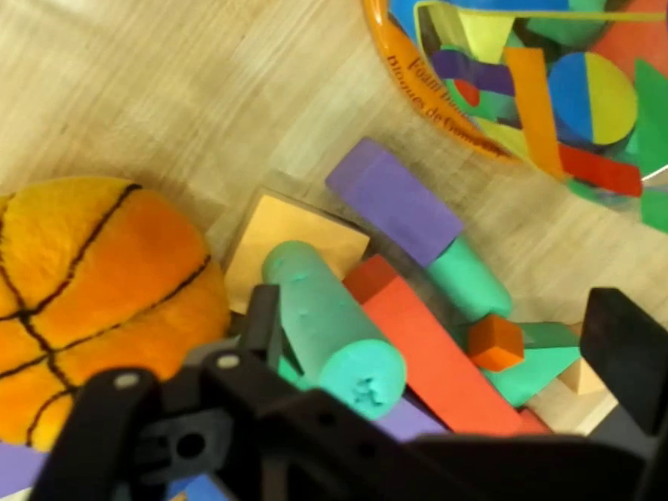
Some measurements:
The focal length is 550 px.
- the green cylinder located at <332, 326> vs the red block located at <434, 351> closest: The green cylinder
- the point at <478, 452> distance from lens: 92 millimetres
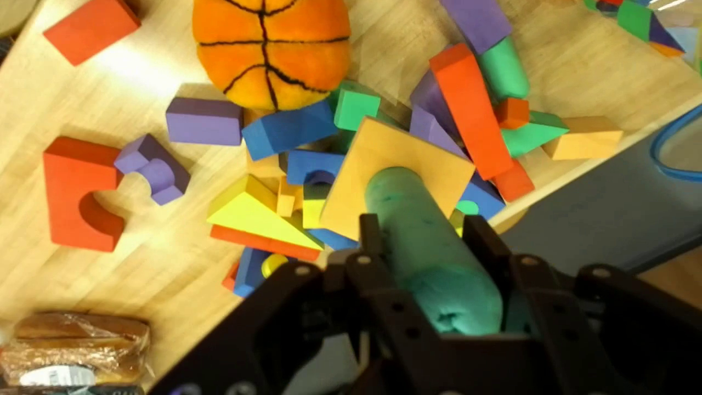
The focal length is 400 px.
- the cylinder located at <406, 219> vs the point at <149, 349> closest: The cylinder located at <406, 219>
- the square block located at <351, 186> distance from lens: 230 millimetres
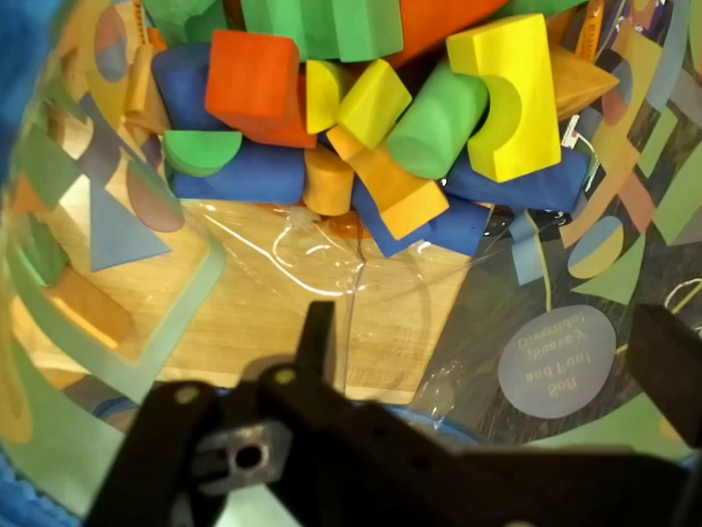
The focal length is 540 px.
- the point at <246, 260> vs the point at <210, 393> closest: The point at <210, 393>
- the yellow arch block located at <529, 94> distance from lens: 262 millimetres
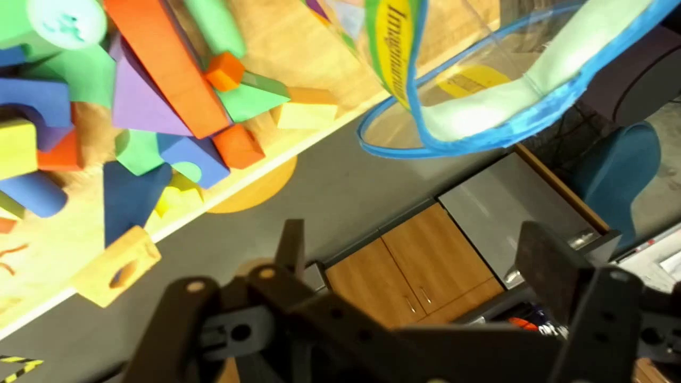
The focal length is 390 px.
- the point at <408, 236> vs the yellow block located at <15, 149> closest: The yellow block located at <15, 149>
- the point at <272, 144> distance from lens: 541 millimetres
